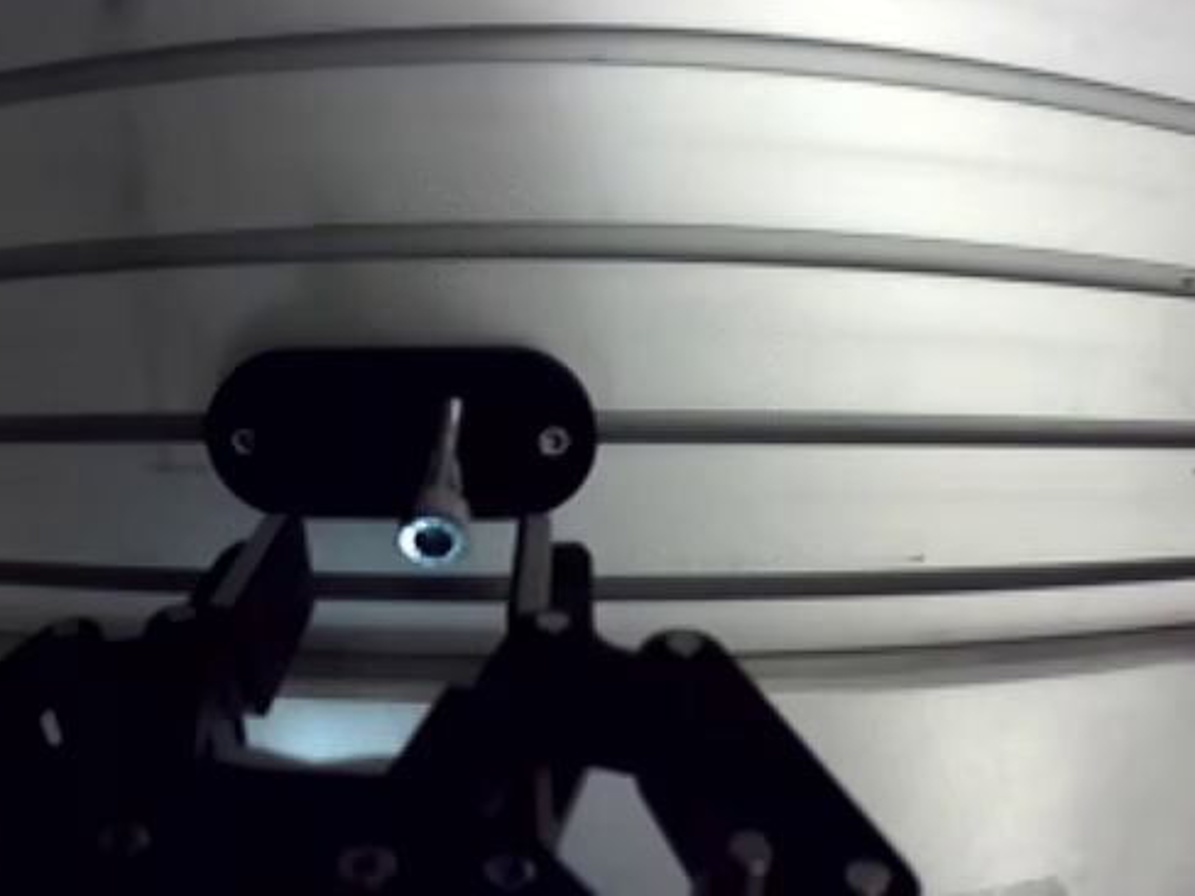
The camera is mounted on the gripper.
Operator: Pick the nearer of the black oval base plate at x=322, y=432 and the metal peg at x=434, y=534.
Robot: Pretty sure it's the metal peg.
